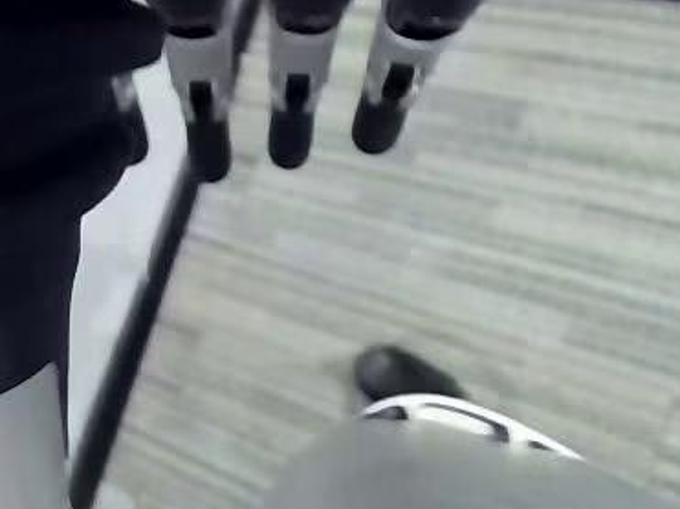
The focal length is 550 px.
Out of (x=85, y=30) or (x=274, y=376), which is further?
(x=274, y=376)

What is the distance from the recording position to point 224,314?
661mm

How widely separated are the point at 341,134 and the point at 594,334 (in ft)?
1.136

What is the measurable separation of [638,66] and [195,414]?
0.615 m

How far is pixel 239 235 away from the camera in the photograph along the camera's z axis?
0.678 m

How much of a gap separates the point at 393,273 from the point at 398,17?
523 mm

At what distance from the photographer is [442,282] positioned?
61.2 centimetres

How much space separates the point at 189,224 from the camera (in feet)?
2.284

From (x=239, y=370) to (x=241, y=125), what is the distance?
31.3 cm

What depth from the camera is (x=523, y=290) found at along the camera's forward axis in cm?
59.2

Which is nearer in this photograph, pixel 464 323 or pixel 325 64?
pixel 325 64

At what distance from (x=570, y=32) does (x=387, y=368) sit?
1.379 feet

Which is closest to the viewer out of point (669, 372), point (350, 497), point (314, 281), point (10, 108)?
point (10, 108)

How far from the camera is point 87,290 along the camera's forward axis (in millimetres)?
567

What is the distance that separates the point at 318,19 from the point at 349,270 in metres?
0.540

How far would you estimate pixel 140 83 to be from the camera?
0.561m

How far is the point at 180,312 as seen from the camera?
67.3cm

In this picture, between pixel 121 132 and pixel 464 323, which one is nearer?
pixel 121 132

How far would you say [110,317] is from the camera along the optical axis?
0.614 m

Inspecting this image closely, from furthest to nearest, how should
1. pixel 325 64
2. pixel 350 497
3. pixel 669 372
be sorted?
pixel 669 372, pixel 350 497, pixel 325 64

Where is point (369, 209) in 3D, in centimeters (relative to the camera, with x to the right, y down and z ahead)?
(3.2, -5.3, 64.9)

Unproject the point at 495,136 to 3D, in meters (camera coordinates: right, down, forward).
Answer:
(0.169, -0.131, 0.634)

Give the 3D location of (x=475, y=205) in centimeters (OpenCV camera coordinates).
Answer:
(14.5, -5.3, 62.2)
